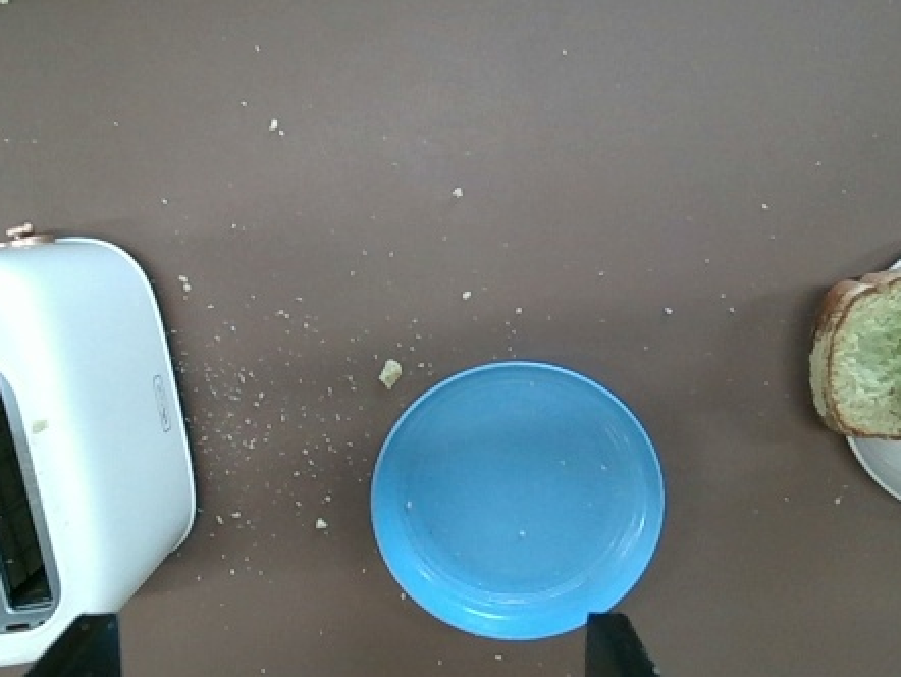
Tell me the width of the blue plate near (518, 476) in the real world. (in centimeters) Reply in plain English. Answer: Edge to edge, the blue plate near (518, 476) spans 19.6 cm.
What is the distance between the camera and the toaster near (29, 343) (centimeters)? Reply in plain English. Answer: From the lens, the toaster near (29, 343) is about 39.4 cm away.
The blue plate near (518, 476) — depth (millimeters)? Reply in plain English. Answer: From the lens, the blue plate near (518, 476) is about 550 mm away.
